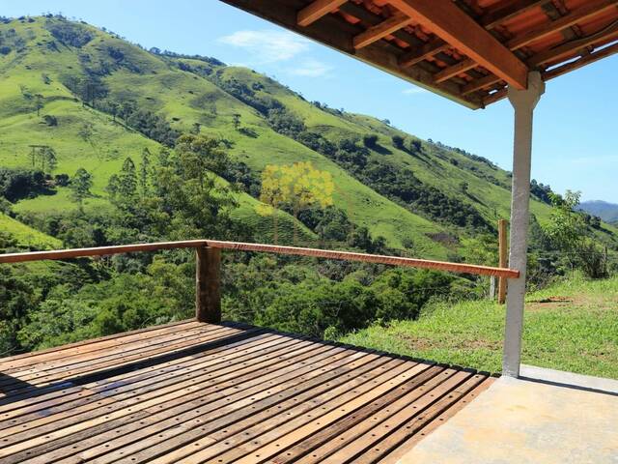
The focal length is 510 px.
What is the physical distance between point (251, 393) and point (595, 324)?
4.98 metres

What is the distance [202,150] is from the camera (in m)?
27.4

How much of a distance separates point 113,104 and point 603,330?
269ft

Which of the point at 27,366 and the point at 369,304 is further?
the point at 369,304

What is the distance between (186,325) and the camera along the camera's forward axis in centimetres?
496

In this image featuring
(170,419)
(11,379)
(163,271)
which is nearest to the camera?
(170,419)

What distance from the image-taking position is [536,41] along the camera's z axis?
3.28 metres

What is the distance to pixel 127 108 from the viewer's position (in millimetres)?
78062

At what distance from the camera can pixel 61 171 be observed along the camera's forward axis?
54938 mm

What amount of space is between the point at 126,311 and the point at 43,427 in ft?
50.1

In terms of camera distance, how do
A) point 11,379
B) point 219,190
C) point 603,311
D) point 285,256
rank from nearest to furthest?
point 11,379 < point 603,311 < point 219,190 < point 285,256

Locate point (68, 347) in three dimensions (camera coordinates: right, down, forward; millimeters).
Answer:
(-1960, 939, 4125)

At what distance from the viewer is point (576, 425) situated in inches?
109

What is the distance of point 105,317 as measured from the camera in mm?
17328

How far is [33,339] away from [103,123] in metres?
56.3

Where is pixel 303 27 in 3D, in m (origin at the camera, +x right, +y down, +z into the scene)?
(-0.02, -0.95, 2.36)

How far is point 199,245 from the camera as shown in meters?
4.90

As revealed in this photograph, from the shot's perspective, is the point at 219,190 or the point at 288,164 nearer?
the point at 219,190

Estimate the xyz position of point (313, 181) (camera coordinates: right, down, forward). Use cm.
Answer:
(52, -602, 6022)

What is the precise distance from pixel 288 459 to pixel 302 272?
30.8 metres

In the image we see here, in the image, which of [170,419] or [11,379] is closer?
[170,419]

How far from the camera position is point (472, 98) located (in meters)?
4.07

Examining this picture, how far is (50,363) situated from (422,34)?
11.2 feet
